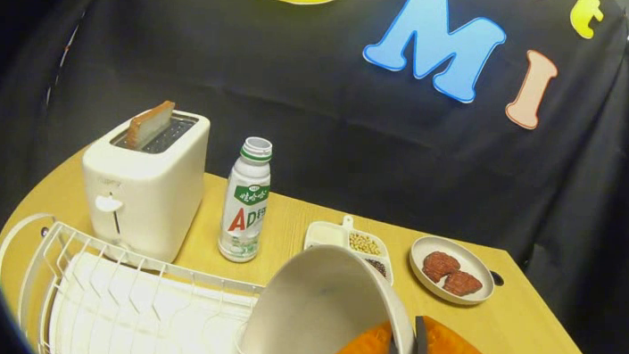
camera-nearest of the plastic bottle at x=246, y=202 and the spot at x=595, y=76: The plastic bottle at x=246, y=202.
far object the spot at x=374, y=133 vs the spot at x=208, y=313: The spot at x=374, y=133.
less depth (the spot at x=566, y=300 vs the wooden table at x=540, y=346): The wooden table at x=540, y=346.
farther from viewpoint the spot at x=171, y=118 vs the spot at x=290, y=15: The spot at x=290, y=15.
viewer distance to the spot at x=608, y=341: 0.41 meters.
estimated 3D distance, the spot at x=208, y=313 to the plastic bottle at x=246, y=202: 0.16 meters.
